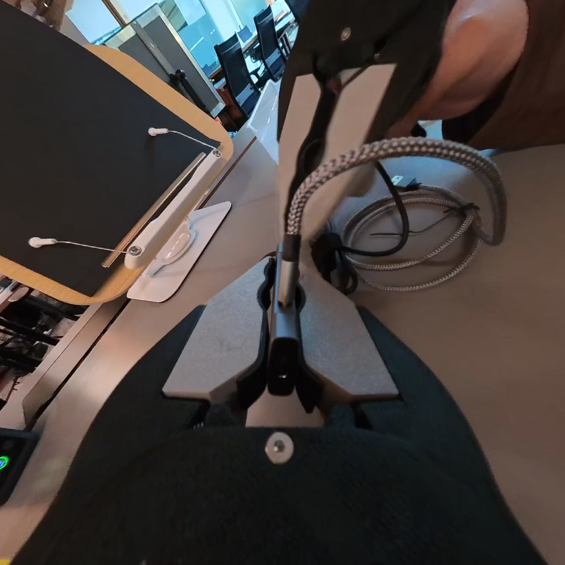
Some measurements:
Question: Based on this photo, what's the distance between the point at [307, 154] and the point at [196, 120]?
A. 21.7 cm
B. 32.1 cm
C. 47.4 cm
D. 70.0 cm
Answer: B.

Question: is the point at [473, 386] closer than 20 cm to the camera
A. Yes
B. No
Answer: A.

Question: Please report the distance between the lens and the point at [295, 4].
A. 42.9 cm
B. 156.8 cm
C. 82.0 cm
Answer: B.

